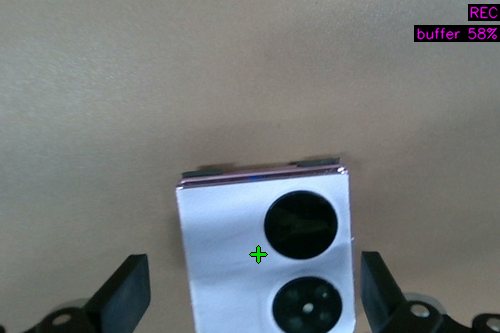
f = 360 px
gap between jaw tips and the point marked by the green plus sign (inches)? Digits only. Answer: 0.3
